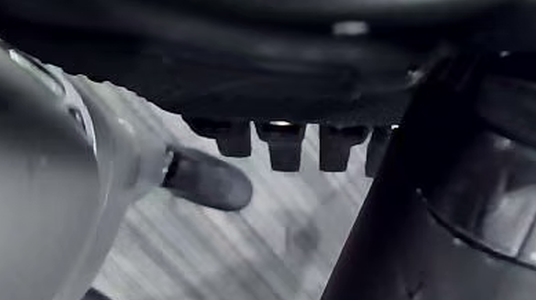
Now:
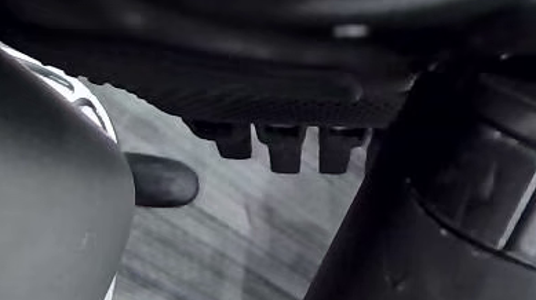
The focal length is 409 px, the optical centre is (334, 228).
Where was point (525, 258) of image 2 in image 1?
moved
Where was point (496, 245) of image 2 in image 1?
moved
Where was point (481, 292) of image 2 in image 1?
moved
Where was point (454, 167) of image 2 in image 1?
on the gripper
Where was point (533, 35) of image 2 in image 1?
on the gripper
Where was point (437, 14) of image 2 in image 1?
on the gripper
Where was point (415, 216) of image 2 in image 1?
on the gripper
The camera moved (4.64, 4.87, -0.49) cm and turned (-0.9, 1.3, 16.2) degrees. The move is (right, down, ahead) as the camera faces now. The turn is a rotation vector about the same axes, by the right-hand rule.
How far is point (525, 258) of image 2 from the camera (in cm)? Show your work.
In image 1: it moved, so can't triangulate
Depth ≈ 6.0 cm
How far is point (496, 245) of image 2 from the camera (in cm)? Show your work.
In image 1: it moved, so can't triangulate
Depth ≈ 5.9 cm
